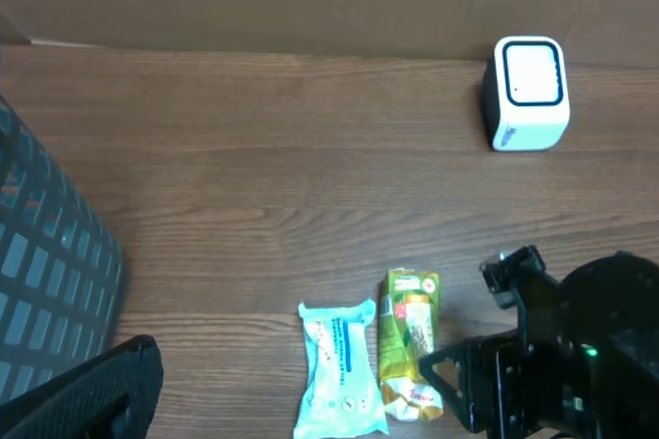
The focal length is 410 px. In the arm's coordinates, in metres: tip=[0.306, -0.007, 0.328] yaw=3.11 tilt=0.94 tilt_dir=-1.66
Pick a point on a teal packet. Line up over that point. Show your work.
Teal packet: pixel (340, 414)
Going straight down, the gripper lands at: (340, 409)
Offset right in the picture ~ 0.000 m
Offset up in the picture ~ -0.004 m
Picture right, in the arm's axes = (cos(yaw), sin(yaw)) = (cos(3.11), sin(3.11)) = (-1.000, 0.032)
Picture up, in the arm's axes = (-sin(yaw), cos(yaw)) = (-0.032, -1.000)
Move = offset right * picture right + offset up * picture up = 0.000 * (-1.000, 0.032) + (-0.004) * (-0.032, -1.000) = (0.000, 0.004) m
New position = tip + move = (0.306, -0.007) + (0.000, 0.004) = (0.306, -0.003) m
Distance to move = sqrt(0.000**2 + 0.004**2) = 0.004 m
Lined up to begin with (within 0.02 m)? 0.004 < 0.02, so yes
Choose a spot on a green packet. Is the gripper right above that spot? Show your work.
Green packet: pixel (411, 287)
Going straight down, the gripper lands at: (340, 409)
Offset right in the picture ~ 0.064 m
Offset up in the picture ~ 0.107 m
Picture right, in the arm's axes = (cos(yaw), sin(yaw)) = (cos(3.11), sin(3.11)) = (-1.000, 0.032)
Picture up, in the arm's axes = (-sin(yaw), cos(yaw)) = (-0.032, -1.000)
Move = offset right * picture right + offset up * picture up = 0.064 * (-1.000, 0.032) + 0.107 * (-0.032, -1.000) = (-0.067, -0.105) m
New position = tip + move = (0.306, -0.007) + (-0.067, -0.105) = (0.239, -0.112) m
Distance to move = sqrt((-0.067)**2 + (-0.105)**2) = 0.125 m
Lined up (within 0.02 m)? 0.125 >= 0.02, so no
